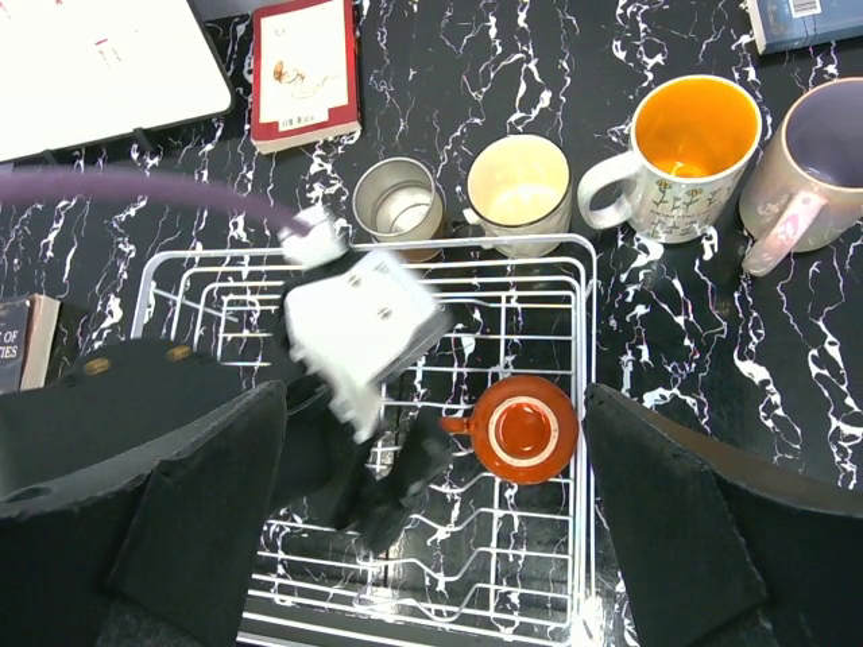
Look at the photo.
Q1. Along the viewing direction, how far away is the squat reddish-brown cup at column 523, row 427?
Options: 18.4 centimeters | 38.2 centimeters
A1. 38.2 centimeters

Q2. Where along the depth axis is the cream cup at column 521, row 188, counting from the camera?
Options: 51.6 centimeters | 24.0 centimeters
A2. 51.6 centimeters

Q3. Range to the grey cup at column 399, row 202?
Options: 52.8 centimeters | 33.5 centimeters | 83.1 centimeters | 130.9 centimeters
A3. 52.8 centimeters

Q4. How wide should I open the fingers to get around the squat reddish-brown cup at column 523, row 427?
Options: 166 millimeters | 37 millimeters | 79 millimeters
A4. 79 millimeters

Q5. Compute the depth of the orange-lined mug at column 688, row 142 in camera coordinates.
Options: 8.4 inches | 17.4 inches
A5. 17.4 inches

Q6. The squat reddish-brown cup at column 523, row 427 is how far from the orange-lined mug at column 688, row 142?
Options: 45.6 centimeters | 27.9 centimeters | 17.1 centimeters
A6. 27.9 centimeters

